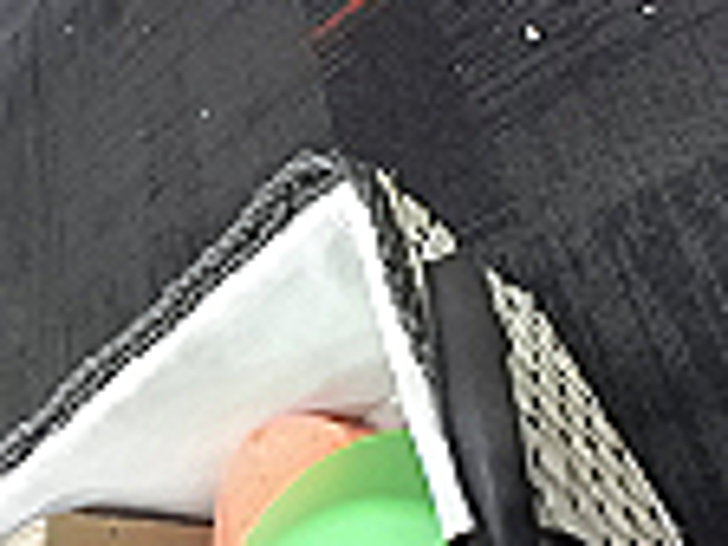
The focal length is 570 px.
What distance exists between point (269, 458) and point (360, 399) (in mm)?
57

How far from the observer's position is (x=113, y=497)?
333 mm

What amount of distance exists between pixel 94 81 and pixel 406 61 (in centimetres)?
46.3

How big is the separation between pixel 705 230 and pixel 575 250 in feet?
0.226

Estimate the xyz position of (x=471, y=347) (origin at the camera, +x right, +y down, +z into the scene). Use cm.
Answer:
(3.0, 2.1, 15.4)

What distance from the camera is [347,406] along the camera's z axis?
31.7cm

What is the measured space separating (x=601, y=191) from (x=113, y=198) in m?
0.525

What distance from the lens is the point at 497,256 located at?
1.173ft

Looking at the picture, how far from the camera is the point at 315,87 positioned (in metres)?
0.480

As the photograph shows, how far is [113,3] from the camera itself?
714mm

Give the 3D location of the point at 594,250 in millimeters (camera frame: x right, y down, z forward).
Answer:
(134, -13, 319)

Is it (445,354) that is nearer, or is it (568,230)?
(445,354)

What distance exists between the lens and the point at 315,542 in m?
0.226

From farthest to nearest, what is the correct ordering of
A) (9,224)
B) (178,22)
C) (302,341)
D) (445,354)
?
1. (9,224)
2. (178,22)
3. (302,341)
4. (445,354)

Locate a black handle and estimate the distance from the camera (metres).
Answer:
(471,393), 0.147 metres

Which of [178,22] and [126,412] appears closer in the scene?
[126,412]

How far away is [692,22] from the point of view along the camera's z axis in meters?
0.305

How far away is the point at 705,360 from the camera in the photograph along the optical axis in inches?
10.86
